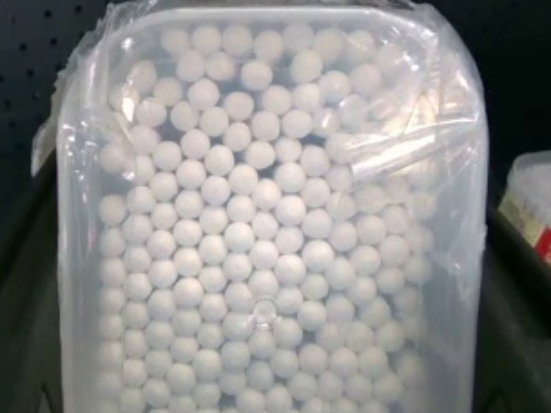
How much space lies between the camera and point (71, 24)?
1.501 ft

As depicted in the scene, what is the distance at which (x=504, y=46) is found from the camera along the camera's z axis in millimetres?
677

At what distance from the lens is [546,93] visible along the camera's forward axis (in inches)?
25.34

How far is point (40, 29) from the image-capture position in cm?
45.1

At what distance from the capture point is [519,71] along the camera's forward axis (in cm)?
66.4

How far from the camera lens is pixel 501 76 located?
0.653 meters

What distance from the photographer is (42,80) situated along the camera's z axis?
0.482 meters

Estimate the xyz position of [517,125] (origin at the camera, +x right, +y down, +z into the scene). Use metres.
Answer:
(0.229, -0.078, 0.603)

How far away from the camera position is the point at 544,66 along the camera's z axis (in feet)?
2.222

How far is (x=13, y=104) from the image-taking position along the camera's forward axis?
484mm
